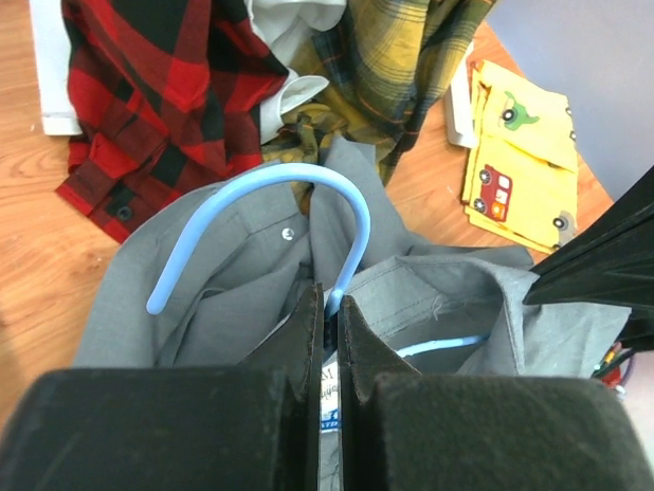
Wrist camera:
**Report the depth value at the spot at <94, 99>. In millimeters, please.**
361 mm

**Depth estimate for the spot at <503, 187>, please. In millimeters, please.**
557 mm

**Is the spot at <6, 150> located more distant from the camera compared to the spot at <432, 202>?**
nope

**How much distance lies between the spot at <6, 150> and the spot at <51, 69>, point to point? In millimeters, please.**
83 mm

**distance from camera to the spot at <51, 69>? In millimeters, please.**
371 mm

**Give the depth of the spot at <187, 202> relative to the camera. In millimeters, please.**
353 mm

**What is the distance between the spot at <187, 202> and the spot at <432, 202>, measured point to point? In millimeters, please.**
294 mm

